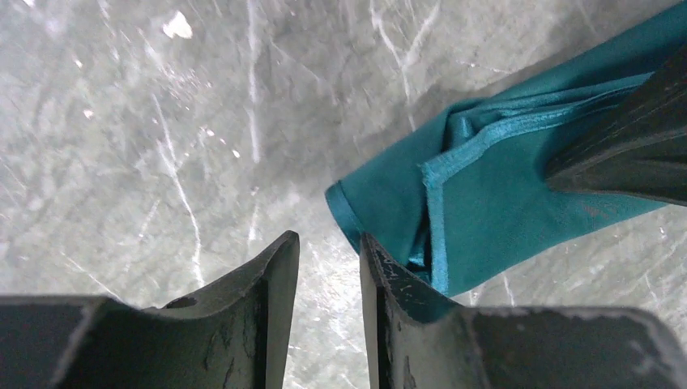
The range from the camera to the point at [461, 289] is 172 mm.
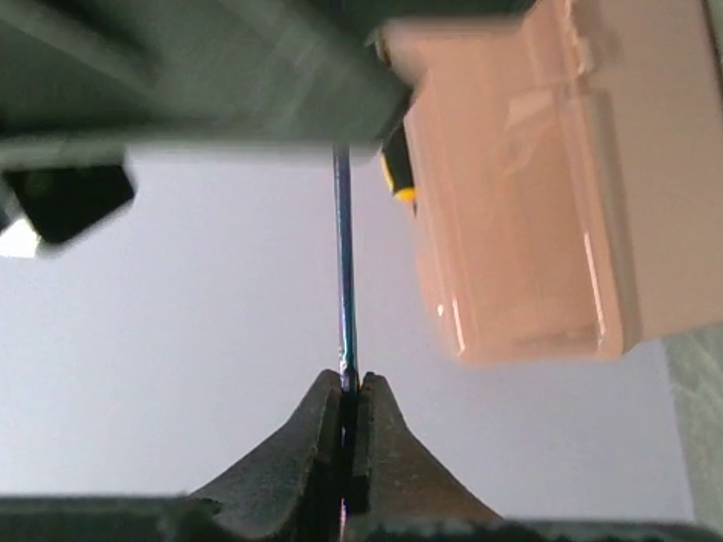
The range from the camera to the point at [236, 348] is 618 mm.
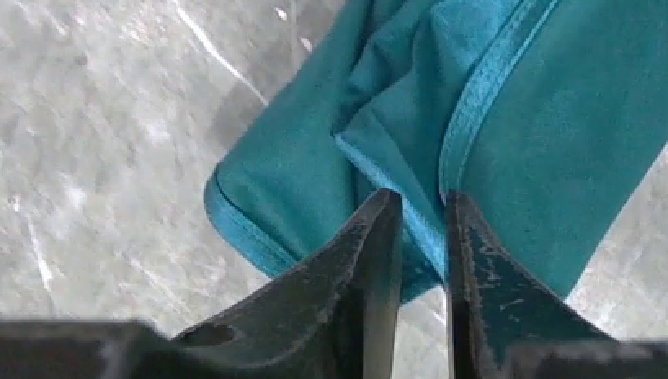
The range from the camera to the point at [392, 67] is 176 mm.
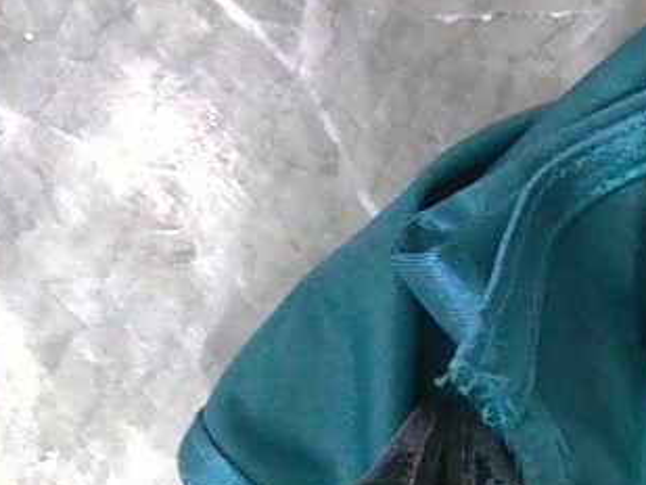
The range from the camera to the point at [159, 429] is 179 mm.
